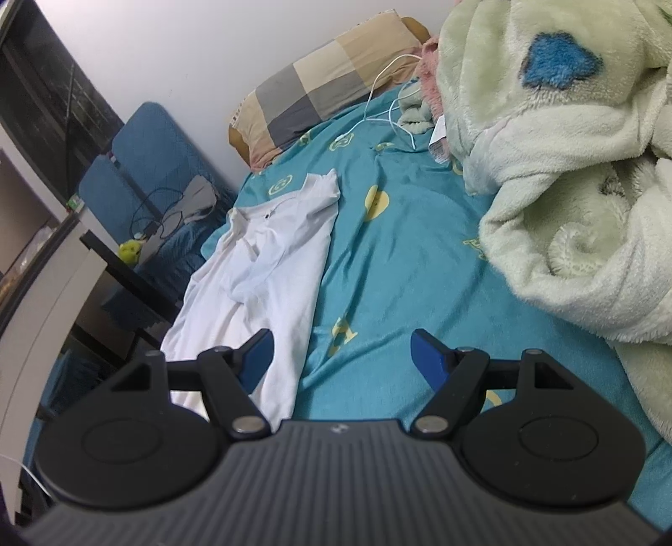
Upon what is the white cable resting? The white cable is resting on the bed, near the pillow.
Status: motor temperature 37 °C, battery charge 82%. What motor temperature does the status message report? 37 °C
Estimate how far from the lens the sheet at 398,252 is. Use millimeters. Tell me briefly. That's 387 mm.
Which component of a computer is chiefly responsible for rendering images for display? The graphics processing unit (GPU)
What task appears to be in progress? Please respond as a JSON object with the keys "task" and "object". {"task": "folding or tidying clothing", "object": "white garment"}
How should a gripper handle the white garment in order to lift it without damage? It should pinch a fold of the fabric gently and lift slowly to avoid stretching or snagging it.
